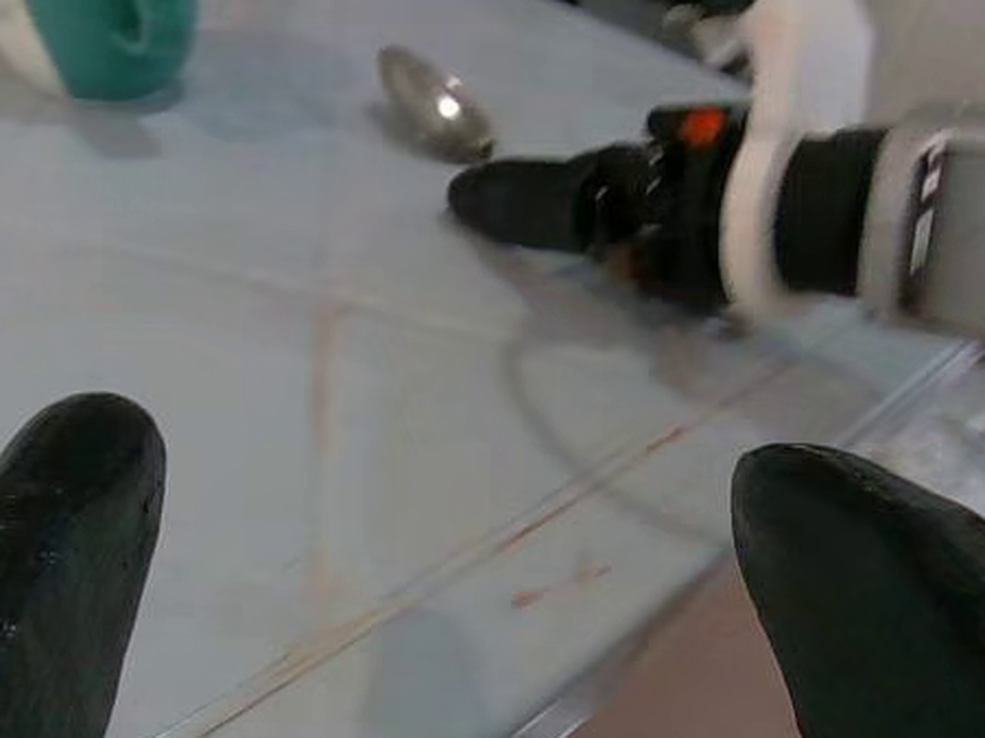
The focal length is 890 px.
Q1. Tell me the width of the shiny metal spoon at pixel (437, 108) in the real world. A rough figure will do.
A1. 1 inch.

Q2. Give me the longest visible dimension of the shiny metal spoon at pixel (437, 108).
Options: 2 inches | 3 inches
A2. 2 inches

